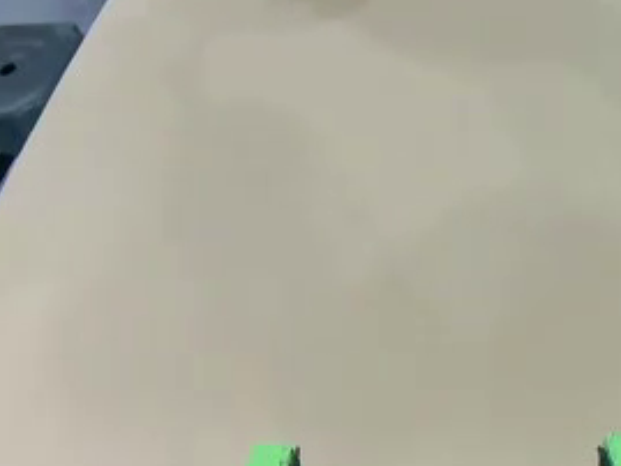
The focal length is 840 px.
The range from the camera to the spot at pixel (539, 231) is 20.6 in.
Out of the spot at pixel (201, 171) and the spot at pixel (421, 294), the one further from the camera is the spot at pixel (201, 171).
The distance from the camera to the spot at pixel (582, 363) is 18.1 in.
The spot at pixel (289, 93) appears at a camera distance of 25.1 in.
